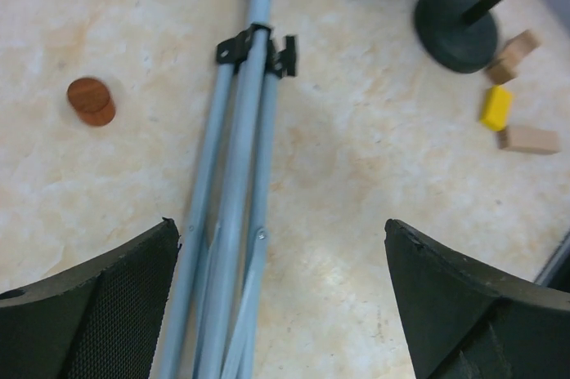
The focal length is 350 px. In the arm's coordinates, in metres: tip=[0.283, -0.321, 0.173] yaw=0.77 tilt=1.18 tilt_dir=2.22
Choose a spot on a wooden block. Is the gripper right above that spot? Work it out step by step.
Wooden block: at (522, 138)
Going straight down, the gripper lands at: (241, 253)
Gap right in the image ≈ 0.322 m
Gap up in the image ≈ 0.139 m
Image right, in the arm's axes = (cos(yaw), sin(yaw)) = (cos(0.77), sin(0.77)) = (0.718, 0.696)
Image up, in the arm's axes = (-sin(yaw), cos(yaw)) = (-0.696, 0.718)
Move = gap right × image right + gap up × image up = 0.322 × (0.718, 0.696) + 0.139 × (-0.696, 0.718) = (0.134, 0.324) m
Target = tip + move = (0.283, -0.321) + (0.134, 0.324) = (0.417, 0.003) m
Length of the move = √(0.134² + 0.324²) = 0.351 m
Lined up (within 0.02 m)? 0.351 ≥ 0.02, so no
